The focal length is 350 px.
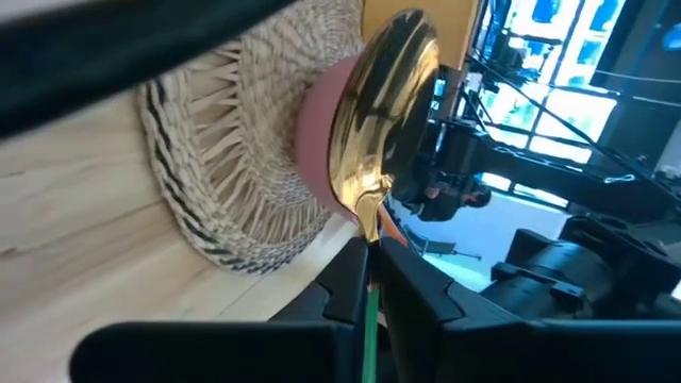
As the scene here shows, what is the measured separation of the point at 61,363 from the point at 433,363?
0.19 metres

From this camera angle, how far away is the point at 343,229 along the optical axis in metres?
0.55

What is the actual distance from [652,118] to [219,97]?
4.47 m

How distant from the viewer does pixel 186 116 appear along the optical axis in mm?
186

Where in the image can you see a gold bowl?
(385,106)

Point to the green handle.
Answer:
[369,298]

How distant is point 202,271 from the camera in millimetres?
247

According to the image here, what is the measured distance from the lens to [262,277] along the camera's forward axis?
0.34m

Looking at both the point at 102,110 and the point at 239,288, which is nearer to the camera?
the point at 102,110

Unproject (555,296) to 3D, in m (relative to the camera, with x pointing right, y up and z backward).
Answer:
(0.116, -0.055, -0.185)

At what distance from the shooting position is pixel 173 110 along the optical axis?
0.578 feet

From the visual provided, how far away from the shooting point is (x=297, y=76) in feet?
0.90

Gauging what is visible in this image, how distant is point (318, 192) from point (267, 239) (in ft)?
0.24

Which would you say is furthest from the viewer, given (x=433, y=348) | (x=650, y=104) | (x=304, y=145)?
(x=650, y=104)

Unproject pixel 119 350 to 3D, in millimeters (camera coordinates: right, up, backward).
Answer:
(-23, -16, -35)

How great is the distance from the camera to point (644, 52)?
3304 mm

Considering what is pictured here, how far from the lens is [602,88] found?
3497 mm

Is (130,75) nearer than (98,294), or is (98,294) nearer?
(130,75)

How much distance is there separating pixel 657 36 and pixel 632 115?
73.2cm
